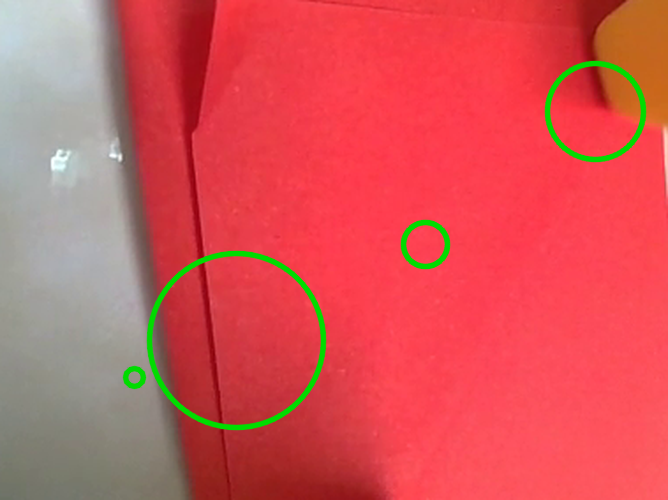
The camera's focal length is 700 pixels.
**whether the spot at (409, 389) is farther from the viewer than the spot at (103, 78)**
Yes

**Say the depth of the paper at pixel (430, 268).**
Roughly 0.096m from the viewpoint.

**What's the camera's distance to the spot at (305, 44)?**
Roughly 0.086m from the viewpoint.

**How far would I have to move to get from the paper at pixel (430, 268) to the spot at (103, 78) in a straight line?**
About 0.048m, straight-line.

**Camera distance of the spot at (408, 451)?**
Roughly 0.095m from the viewpoint.

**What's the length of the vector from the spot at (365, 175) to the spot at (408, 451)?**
I get 0.039m.

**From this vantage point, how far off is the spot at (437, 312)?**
Roughly 0.097m from the viewpoint.

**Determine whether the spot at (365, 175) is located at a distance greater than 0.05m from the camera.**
Yes

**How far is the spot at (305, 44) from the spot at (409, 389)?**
Roughly 0.047m in a straight line.

